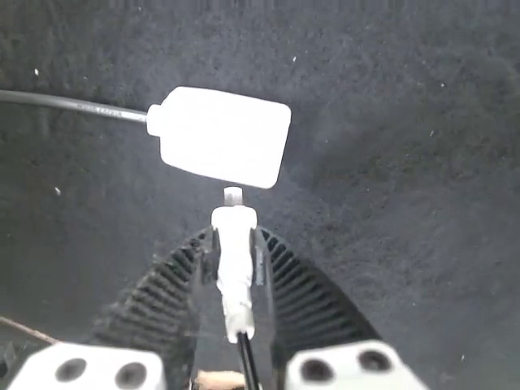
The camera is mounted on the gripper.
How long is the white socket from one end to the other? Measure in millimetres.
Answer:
57 mm
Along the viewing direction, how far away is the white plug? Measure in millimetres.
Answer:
124 mm
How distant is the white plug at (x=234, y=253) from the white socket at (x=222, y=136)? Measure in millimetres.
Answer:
45 mm
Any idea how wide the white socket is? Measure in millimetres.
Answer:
35 mm
